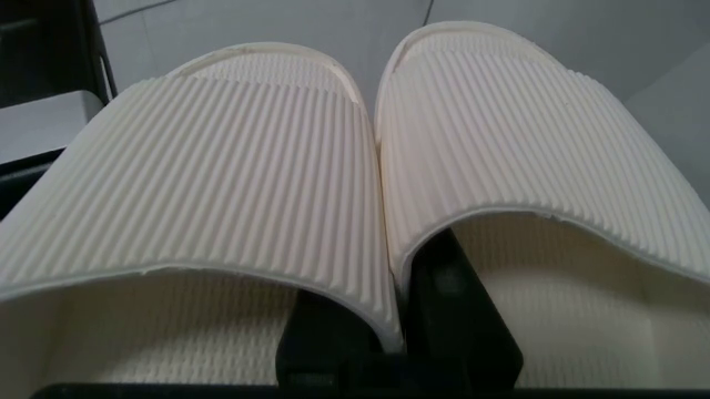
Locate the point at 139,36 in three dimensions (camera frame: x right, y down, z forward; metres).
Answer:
(-0.497, -0.375, 0.834)

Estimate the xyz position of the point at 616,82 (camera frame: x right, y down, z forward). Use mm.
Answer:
(205, -90, 282)

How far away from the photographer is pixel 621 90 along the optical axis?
28.0 centimetres

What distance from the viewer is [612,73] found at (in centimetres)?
28.2

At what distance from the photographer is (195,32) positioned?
83.5 centimetres

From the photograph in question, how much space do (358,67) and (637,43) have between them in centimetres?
62.5

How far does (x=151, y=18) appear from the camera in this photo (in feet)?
2.780

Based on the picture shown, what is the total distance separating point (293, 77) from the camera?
0.159 metres

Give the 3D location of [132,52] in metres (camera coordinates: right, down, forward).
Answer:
(-0.504, -0.331, 0.821)

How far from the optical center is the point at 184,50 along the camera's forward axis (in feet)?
2.700

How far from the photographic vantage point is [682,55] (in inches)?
9.32

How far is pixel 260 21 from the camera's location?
0.855 metres

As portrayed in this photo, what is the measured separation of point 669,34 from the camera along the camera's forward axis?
9.45 inches
